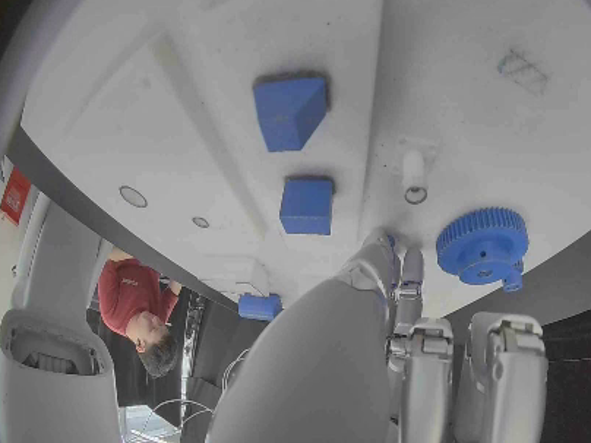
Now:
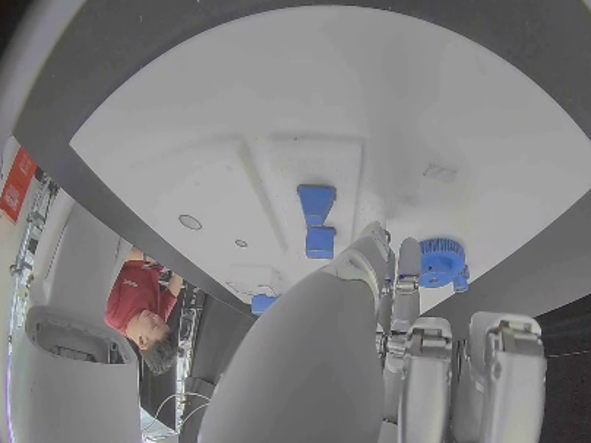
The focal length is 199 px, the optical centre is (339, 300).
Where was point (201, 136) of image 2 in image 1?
[117, 51]
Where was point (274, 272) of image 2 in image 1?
[257, 265]
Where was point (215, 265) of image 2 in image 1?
[188, 258]
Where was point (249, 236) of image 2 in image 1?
[207, 208]
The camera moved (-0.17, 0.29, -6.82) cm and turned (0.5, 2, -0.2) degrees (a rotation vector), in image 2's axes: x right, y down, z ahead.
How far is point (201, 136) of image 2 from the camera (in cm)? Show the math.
Match in image 1: (117, 51)
Lens distortion: too large to triangulate
Depth by eye ≈ 8.5 cm
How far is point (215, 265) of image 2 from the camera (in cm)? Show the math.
Match in image 1: (188, 258)
Lens distortion: too large to triangulate
Depth by eye ≈ 24.3 cm
